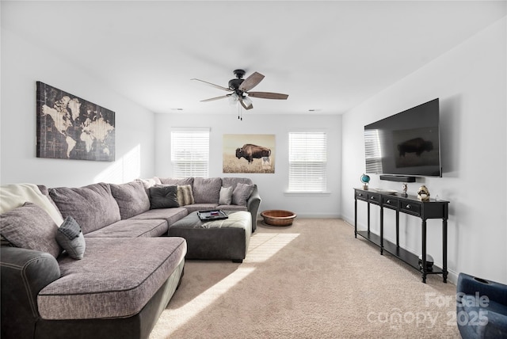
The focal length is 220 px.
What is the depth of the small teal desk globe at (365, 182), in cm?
371.3
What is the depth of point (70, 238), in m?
1.731
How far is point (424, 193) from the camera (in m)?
2.412
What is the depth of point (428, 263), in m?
2.422
